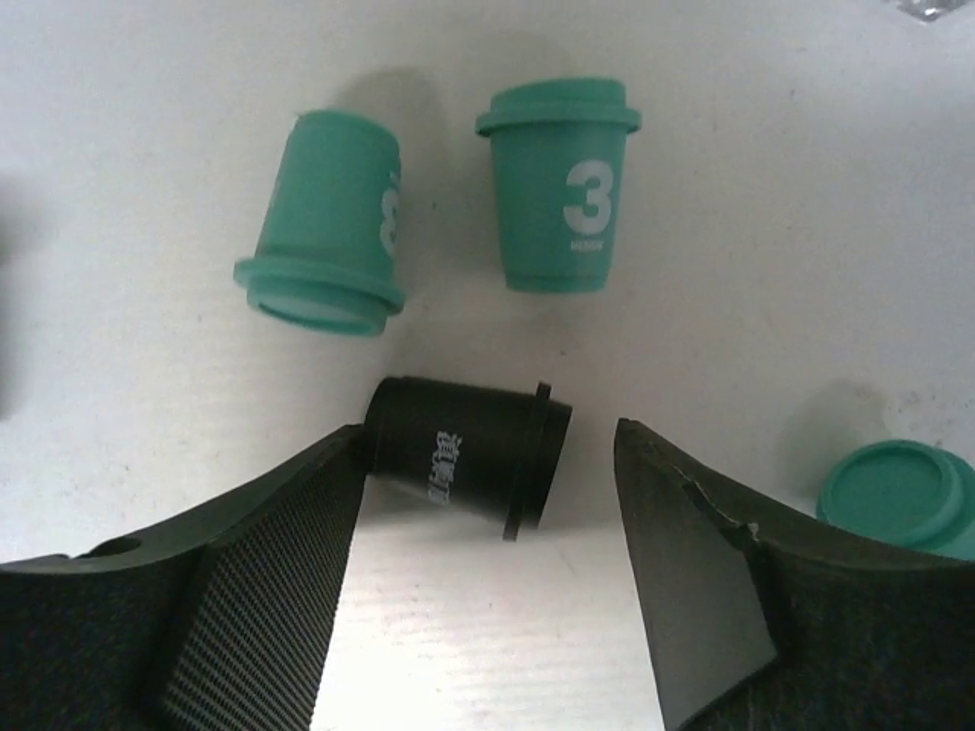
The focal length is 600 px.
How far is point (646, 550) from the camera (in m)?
0.120
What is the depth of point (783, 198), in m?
0.157
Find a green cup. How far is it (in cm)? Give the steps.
Location: (556, 133)
Endpoints: (556, 79), (568, 291)
Span in pixels = √((568 - 556)² + (291 - 79)²) = 212 px
Physical span ≈ 4.3 cm
Distance from the camera = focal length × physical span / span in pixels = 600 × 4.3 / 212 = 12.2 cm
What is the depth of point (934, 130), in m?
0.158
